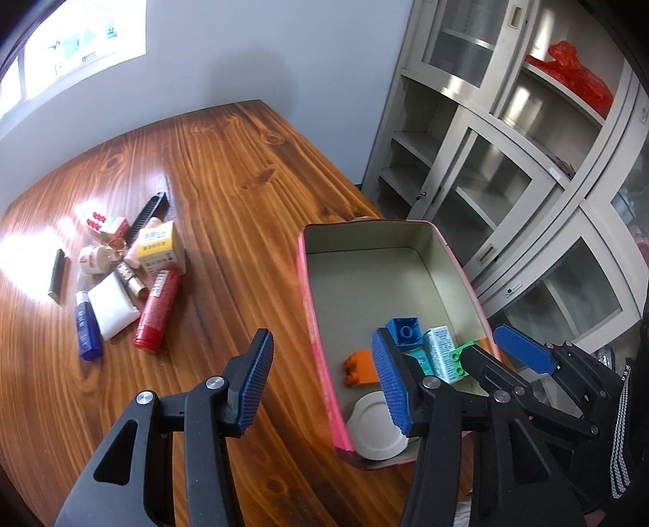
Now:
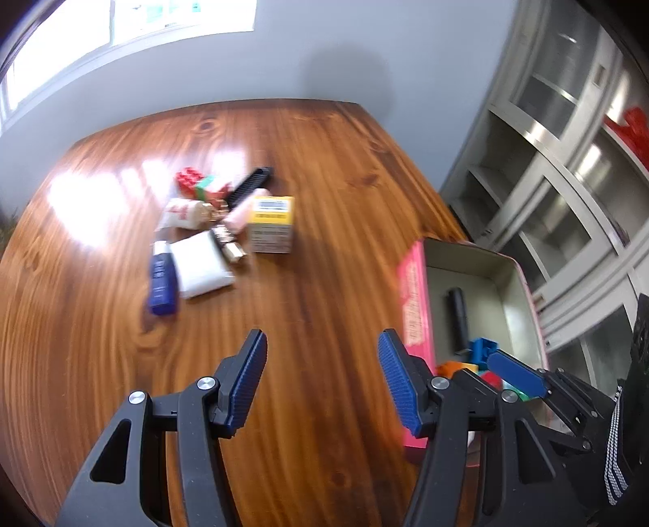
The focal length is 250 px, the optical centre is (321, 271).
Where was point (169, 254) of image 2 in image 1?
[86, 303]
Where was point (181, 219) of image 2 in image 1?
[91, 267]
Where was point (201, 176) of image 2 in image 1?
[104, 219]
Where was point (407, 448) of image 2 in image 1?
[338, 449]
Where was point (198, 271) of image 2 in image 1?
[110, 313]
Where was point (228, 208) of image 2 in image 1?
[127, 245]
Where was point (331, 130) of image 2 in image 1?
[227, 135]
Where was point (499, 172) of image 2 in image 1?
[426, 133]
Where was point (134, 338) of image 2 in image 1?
[79, 385]
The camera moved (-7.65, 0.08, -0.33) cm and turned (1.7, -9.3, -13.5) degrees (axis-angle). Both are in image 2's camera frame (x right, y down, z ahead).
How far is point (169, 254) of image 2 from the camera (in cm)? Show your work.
Same point in image 1: (86, 303)
Lens distortion: too large to triangulate
Depth by eye ≈ 24.5 cm
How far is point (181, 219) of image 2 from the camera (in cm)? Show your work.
Same point in image 1: (91, 267)
Lens distortion: too large to triangulate
Depth by eye ≈ 26.6 cm
